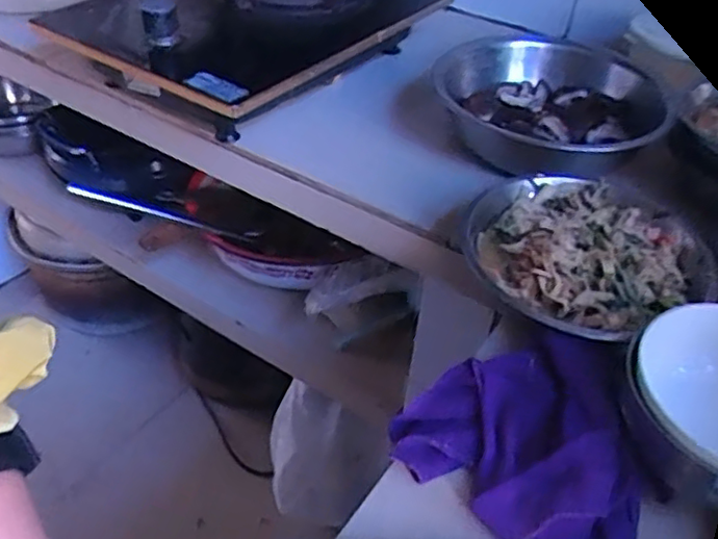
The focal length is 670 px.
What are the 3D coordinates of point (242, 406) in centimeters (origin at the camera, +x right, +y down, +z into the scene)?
(-25.4, 30.0, 146.6)

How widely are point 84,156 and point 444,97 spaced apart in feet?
2.19

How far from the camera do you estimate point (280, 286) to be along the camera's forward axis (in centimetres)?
104.7

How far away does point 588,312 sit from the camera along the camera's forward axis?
50.9cm

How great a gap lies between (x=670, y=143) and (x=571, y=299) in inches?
11.07

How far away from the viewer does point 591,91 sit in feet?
2.67

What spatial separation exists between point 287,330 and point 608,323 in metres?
0.62

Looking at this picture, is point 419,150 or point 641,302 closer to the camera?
point 641,302

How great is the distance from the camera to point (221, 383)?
4.836ft

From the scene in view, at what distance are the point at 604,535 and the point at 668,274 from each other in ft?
0.77

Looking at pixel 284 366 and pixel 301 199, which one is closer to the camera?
pixel 301 199

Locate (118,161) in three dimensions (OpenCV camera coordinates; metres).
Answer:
(-0.419, -0.187, 1.163)

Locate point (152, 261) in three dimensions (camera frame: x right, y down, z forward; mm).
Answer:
(-351, -13, 1135)

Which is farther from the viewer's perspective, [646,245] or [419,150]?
[419,150]

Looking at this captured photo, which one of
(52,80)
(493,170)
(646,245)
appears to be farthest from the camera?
(52,80)

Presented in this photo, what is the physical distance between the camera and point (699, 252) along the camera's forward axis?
1.833 ft

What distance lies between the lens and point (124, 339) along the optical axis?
1545 millimetres

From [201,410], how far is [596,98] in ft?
3.52

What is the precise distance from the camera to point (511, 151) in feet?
2.25

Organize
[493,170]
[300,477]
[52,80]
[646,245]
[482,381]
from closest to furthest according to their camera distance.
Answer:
[482,381] < [646,245] < [493,170] < [52,80] < [300,477]

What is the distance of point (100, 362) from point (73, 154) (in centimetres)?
58.8

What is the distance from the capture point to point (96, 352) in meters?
1.54

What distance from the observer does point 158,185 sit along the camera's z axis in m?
1.14
